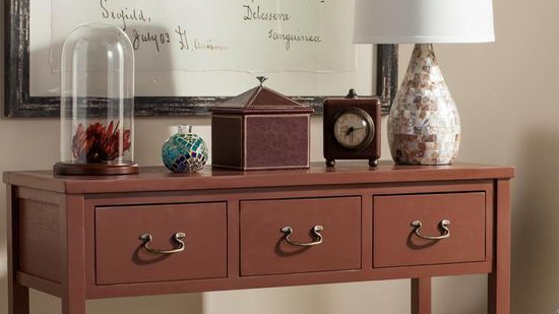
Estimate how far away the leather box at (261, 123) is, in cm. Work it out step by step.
Endpoints: (211, 123), (311, 123)
Actual size ≈ 20.9 cm
Size in pixels = 311 - 211 = 100 px
Focal length ≈ 1210 px
Distance from the camera = focal length * actual size / size in pixels = 1210 * 20.9 / 100 = 252.9 cm
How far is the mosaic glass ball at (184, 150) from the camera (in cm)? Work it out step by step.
Endpoints: (161, 153), (208, 154)
Actual size ≈ 9.7 cm
Size in pixels = sqrt((208 - 161)^2 + (154 - 153)^2) = 47 px
Distance from the camera = focal length * actual size / size in pixels = 1210 * 9.7 / 47 = 249.7 cm
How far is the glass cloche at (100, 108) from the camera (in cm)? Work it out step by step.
Endpoints: (95, 24), (94, 175)
Actual size ≈ 32.5 cm
Size in pixels = sqrt((95 - 94)^2 + (175 - 24)^2) = 151 px
Distance from the camera = focal length * actual size / size in pixels = 1210 * 32.5 / 151 = 260.4 cm
